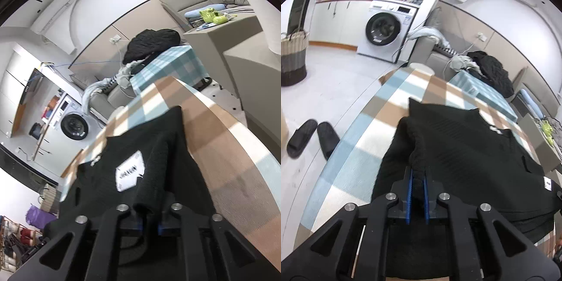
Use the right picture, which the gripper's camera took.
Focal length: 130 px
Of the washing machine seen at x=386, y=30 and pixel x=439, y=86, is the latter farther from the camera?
No.

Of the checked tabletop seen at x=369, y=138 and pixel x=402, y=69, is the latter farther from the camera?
Yes.

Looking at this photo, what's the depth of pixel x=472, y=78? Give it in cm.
123.3

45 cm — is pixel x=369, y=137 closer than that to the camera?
Yes.

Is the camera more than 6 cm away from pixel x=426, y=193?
Yes.

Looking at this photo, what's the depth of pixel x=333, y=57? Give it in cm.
134.3

